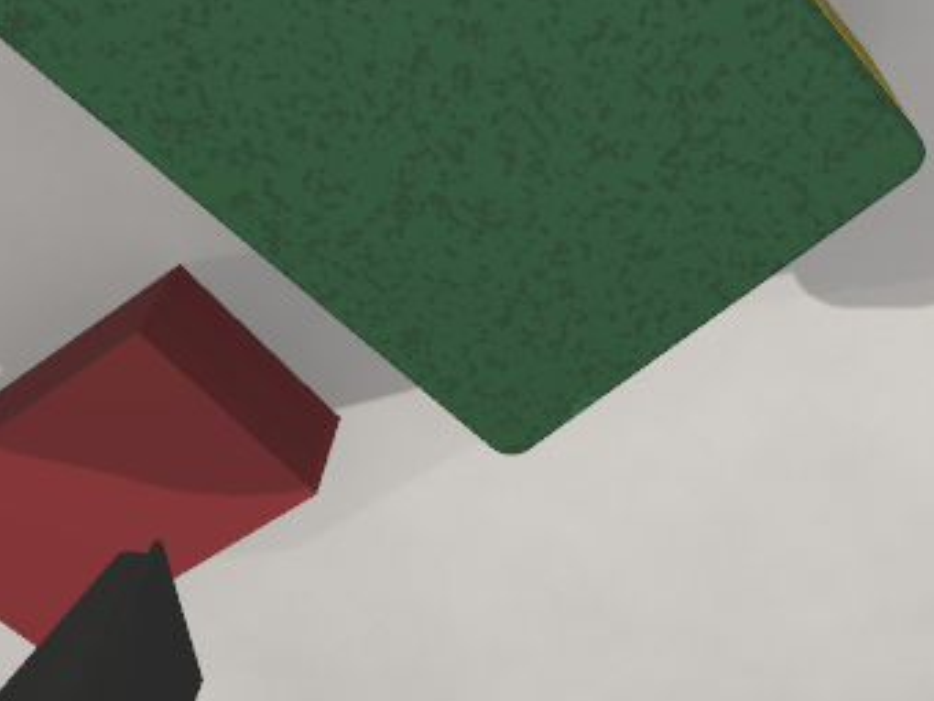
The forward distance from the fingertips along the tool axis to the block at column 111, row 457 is 7.5 cm.
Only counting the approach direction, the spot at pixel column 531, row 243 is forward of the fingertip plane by 6.5 cm.
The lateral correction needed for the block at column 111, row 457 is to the left.
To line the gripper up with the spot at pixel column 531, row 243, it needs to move 2.9 cm left.
